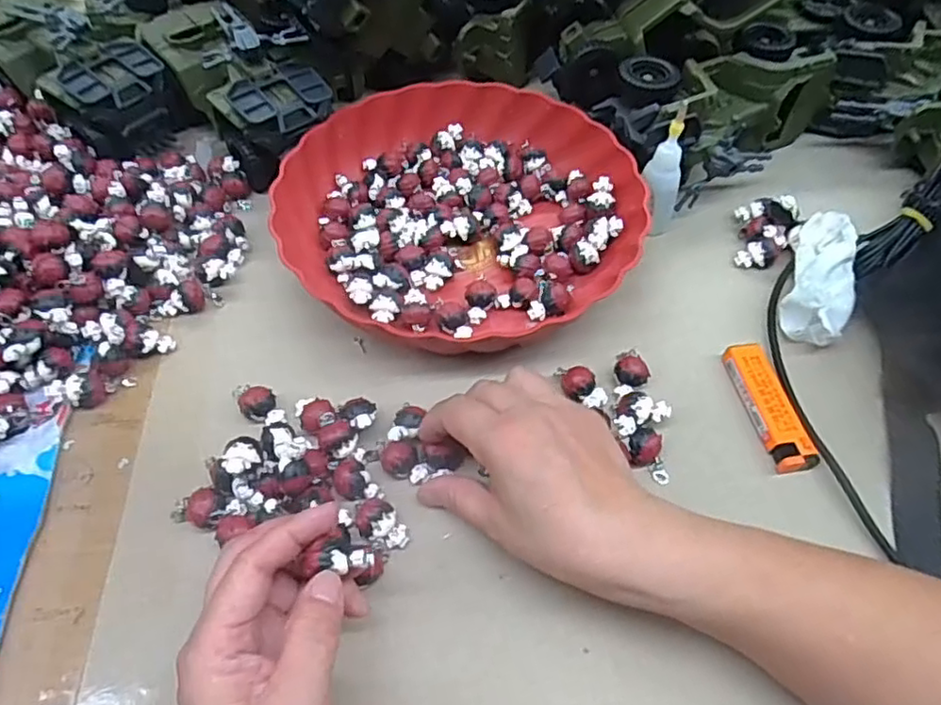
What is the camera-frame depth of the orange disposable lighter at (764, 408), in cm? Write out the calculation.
Opposite edges: (736, 344), (801, 471)
Physical span across the view: about 8.4 cm
Apparent span = sqrt((801 - 736)^2 + (471 - 344)^2) = 143 px
Focal length: about 640 px
Depth = focal length * physical span / apparent span = 640 * 8.4 / 143 = 37.6 cm
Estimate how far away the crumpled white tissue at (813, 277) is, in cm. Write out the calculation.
Opposite edges: (838, 212), (807, 343)
Physical span across the view: about 8.9 cm
Apparent span = sqrt((838 - 807)^2 + (343 - 212)^2) = 135 px
Depth = focal length * physical span / apparent span = 640 * 8.9 / 135 = 42.2 cm
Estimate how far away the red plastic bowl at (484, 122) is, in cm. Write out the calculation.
Opposite edges: (267, 222), (651, 222)
Physical span across the view: about 27.3 cm
Apparent span = 651 - 267 = 384 px
Depth = focal length * physical span / apparent span = 640 * 27.3 / 384 = 45.5 cm
